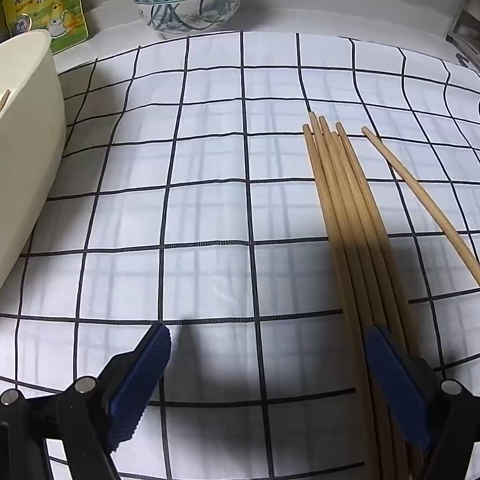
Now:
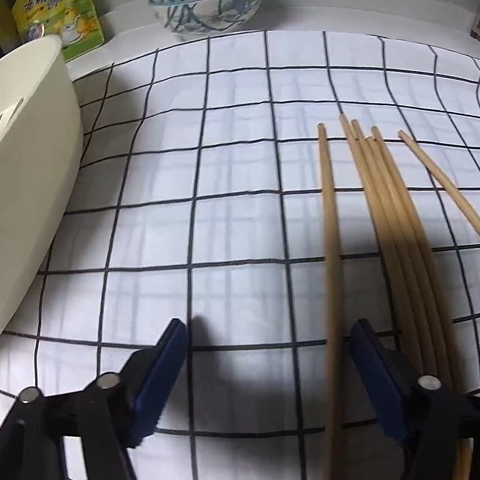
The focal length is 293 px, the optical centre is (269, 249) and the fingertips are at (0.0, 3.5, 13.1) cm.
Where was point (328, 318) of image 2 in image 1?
[290, 295]
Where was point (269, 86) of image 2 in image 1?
[242, 84]
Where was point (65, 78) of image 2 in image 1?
[52, 72]
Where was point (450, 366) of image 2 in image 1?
[407, 344]
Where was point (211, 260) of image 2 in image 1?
[182, 241]
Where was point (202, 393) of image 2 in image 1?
[172, 367]
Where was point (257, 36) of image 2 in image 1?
[234, 36]
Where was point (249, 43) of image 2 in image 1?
[225, 43]
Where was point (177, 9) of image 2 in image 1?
[161, 9]
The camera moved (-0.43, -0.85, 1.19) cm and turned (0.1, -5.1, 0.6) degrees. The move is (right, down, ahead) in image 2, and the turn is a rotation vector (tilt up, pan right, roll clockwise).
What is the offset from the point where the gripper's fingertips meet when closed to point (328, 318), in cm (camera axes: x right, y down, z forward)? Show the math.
Same point in image 1: (290, 295)
Lens distortion: too large to triangulate
Depth ≈ 12.6 cm
Right of the camera ≈ 2.7 cm
Down from the camera ≈ 3.1 cm
From the fingertips = (right, down, depth) − fingertips = (2.7, 3.1, 12.6) − (0.0, 3.5, 13.1) = (2.7, -0.4, -0.5) cm
Between the fingers? maybe
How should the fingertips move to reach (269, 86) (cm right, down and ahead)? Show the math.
Same point in image 1: (242, 84)
Lens distortion: too large to triangulate
Depth ≈ 19.2 cm
Right of the camera ≈ 0.0 cm
Down from the camera ≈ -11.9 cm
From the fingertips = (right, down, depth) − fingertips = (0.0, -11.9, 19.2) − (0.0, 3.5, 13.1) = (0.0, -15.4, 6.1) cm
Between the fingers? no
